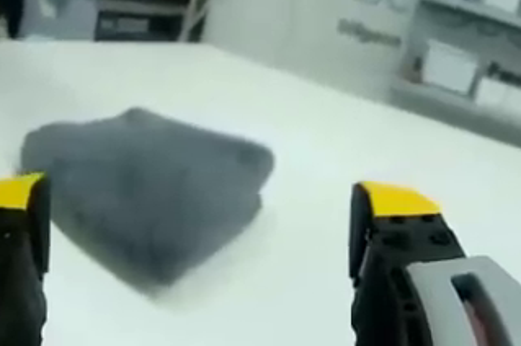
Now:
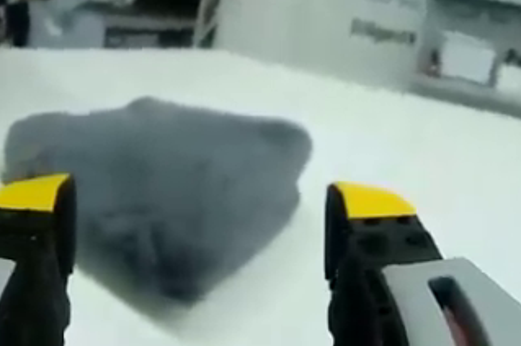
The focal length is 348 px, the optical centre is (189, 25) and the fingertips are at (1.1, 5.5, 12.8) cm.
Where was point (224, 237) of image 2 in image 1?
[198, 235]
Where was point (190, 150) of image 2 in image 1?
[173, 159]
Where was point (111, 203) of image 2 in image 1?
[113, 205]
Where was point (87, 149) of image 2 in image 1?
[87, 154]
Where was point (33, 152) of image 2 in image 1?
[47, 160]
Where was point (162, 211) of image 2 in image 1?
[151, 210]
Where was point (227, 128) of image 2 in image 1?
[205, 142]
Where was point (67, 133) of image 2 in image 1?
[71, 141]
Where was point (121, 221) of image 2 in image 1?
[121, 217]
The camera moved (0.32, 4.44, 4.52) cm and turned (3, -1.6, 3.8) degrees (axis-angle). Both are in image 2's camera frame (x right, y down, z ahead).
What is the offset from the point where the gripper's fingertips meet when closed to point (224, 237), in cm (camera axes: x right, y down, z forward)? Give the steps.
Same point in image 1: (198, 235)
Lens distortion: too large to triangulate
Estimated depth ≈ 15.0 cm
Right of the camera ≈ 1.8 cm
Down from the camera ≈ 10.6 cm
Offset = (right, down, depth) - fingertips = (1.8, 10.6, 15.0) - (1.1, 5.5, 12.8) = (0.7, 5.1, 2.2) cm
Is that point where the fingertips would close? no
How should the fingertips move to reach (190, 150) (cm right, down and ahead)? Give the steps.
Same point in image 1: (173, 159)
Lens distortion: too large to triangulate
Estimated depth ≈ 22.3 cm
Right of the camera ≈ 0.1 cm
Down from the camera ≈ 8.5 cm
Offset = (right, down, depth) - fingertips = (0.1, 8.5, 22.3) - (1.1, 5.5, 12.8) = (-1.0, 3.0, 9.5) cm
Is that point where the fingertips would close? no
